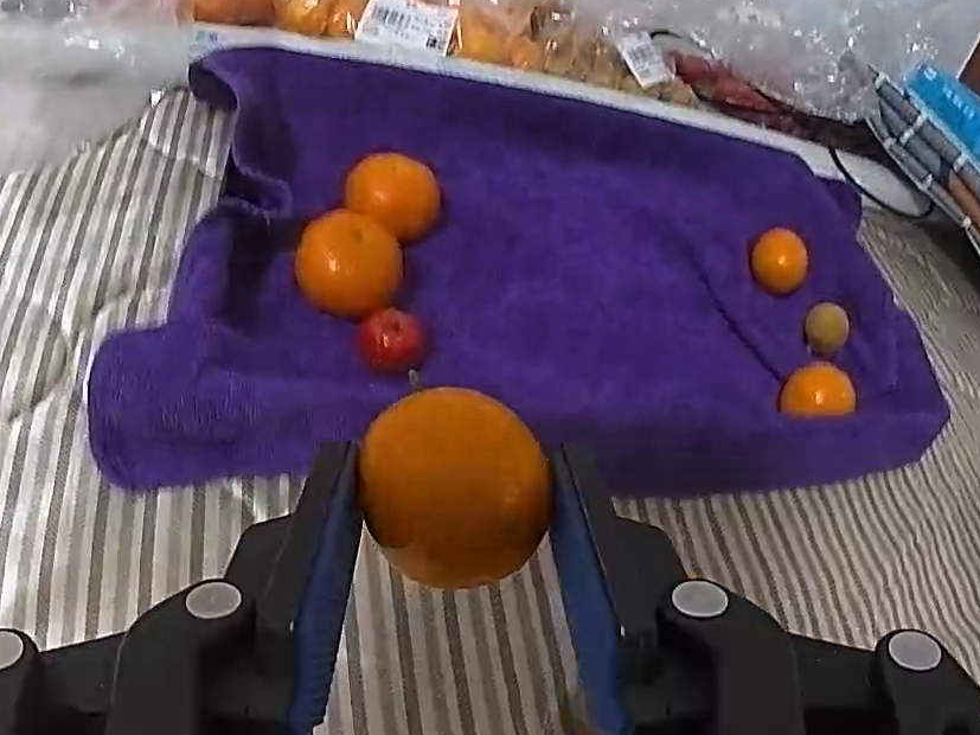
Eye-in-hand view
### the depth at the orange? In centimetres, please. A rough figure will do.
10

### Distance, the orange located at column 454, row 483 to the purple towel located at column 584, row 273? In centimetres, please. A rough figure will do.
24

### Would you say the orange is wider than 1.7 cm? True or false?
true

